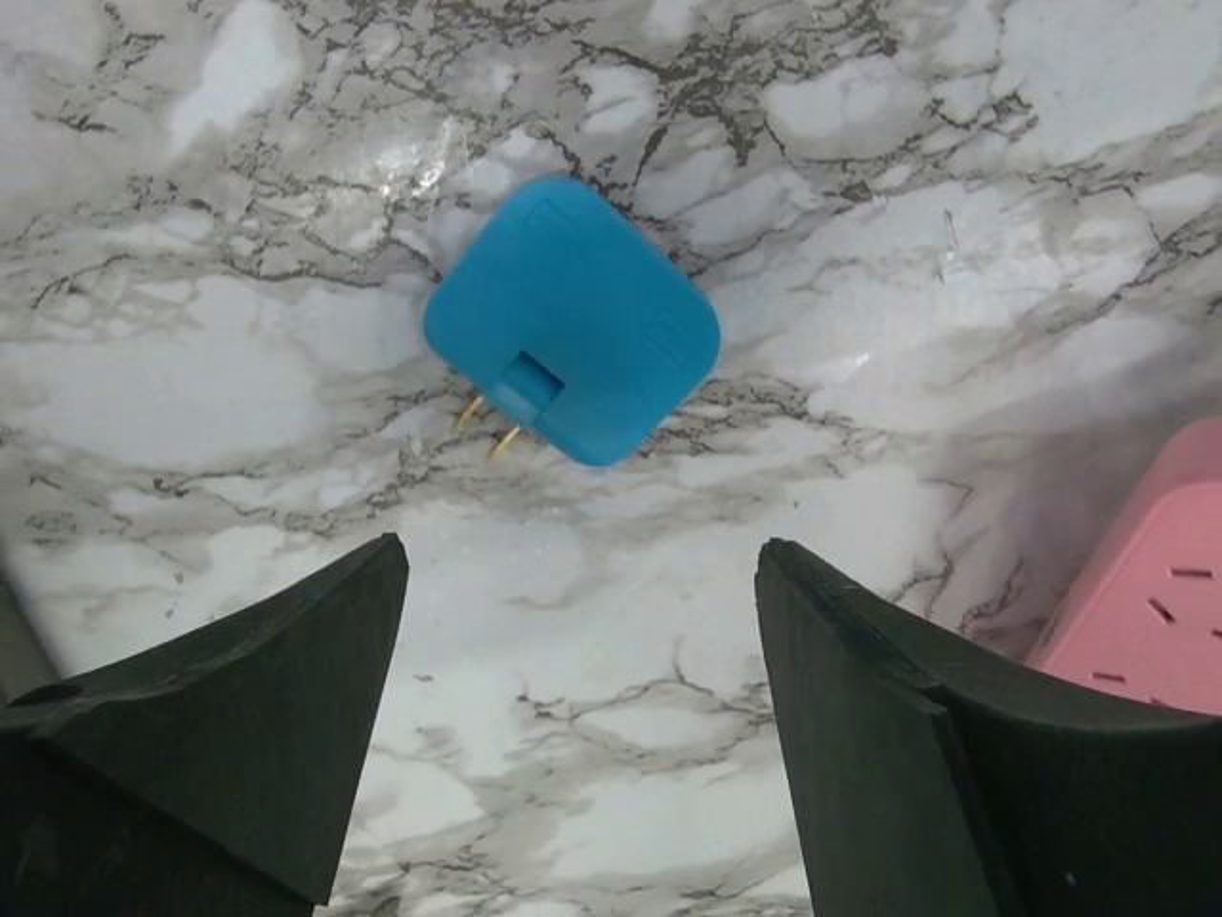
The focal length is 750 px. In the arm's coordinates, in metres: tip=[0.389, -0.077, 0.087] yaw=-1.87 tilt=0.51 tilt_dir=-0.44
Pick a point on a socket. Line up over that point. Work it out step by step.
Socket: pixel (1135, 631)
Spot straight below the gripper: (577, 464)
Error right in the image ≈ 0.137 m
Error up in the image ≈ -0.035 m
Image right, in the arm's axes = (cos(yaw), sin(yaw)) = (cos(-1.87), sin(-1.87)) = (-0.295, -0.956)
Image up, in the arm's axes = (-sin(yaw), cos(yaw)) = (0.956, -0.295)
Move = error right * image right + error up * image up = 0.137 * (-0.295, -0.956) + (-0.035) * (0.956, -0.295) = (-0.074, -0.121) m
Target = tip + move = (0.389, -0.077) + (-0.074, -0.121) = (0.315, -0.198) m
Distance to move = sqrt((-0.074)^2 + (-0.121)^2) = 0.142 m
Lined up before moving (within 0.02 m)? 0.142 >= 0.02, so no
